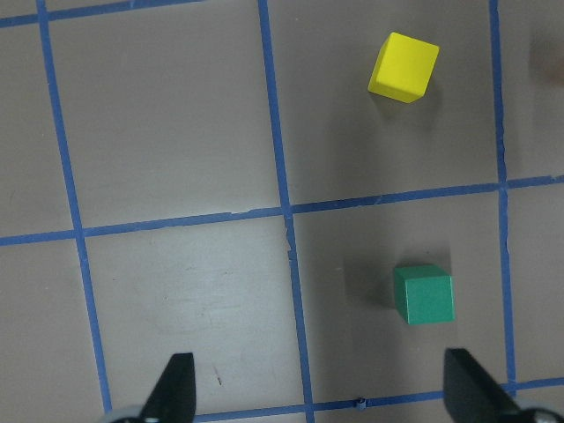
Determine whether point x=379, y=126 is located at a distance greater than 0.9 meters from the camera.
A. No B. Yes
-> A. No
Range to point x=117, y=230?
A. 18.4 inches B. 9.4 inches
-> A. 18.4 inches
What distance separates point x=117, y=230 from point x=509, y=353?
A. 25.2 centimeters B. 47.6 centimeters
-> B. 47.6 centimeters
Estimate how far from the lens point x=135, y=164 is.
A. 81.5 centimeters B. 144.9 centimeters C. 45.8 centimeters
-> C. 45.8 centimeters
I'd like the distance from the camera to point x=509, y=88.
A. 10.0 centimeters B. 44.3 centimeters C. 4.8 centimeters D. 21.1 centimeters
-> B. 44.3 centimeters
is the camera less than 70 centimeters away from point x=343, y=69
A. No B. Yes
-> B. Yes
